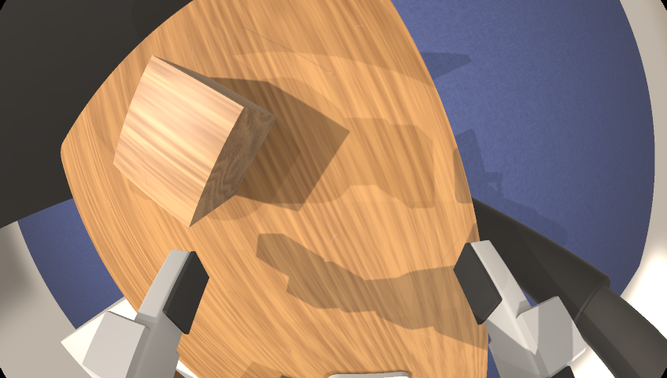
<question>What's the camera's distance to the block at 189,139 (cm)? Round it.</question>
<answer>6</answer>
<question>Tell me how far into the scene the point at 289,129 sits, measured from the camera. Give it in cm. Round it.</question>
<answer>11</answer>
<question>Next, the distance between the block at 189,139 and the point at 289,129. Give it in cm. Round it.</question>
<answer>5</answer>
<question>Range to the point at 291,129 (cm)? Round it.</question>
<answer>11</answer>
